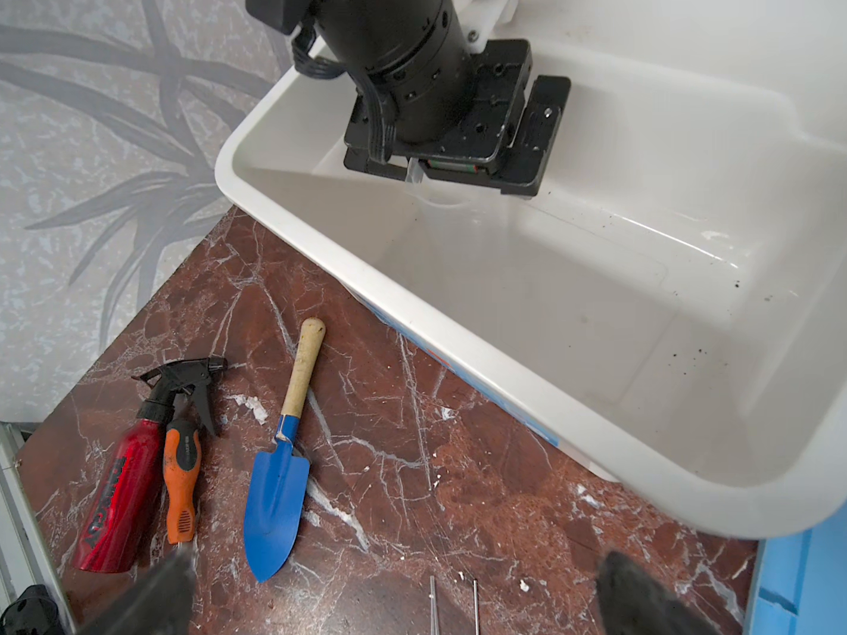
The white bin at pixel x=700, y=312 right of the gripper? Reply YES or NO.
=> YES
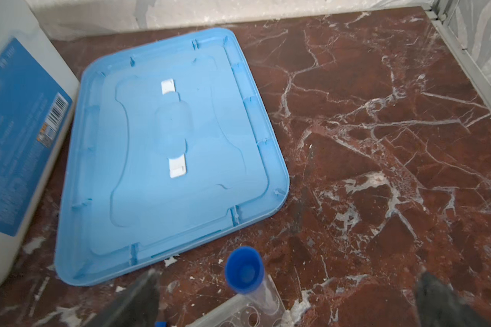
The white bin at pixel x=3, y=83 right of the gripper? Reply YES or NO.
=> NO
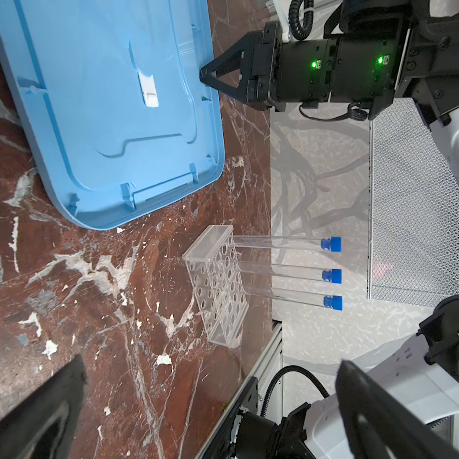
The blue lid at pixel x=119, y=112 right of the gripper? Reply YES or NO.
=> NO
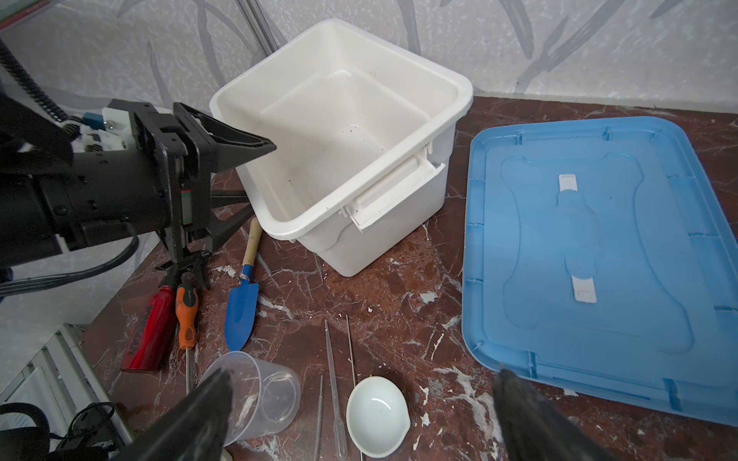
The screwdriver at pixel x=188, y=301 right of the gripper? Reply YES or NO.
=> NO
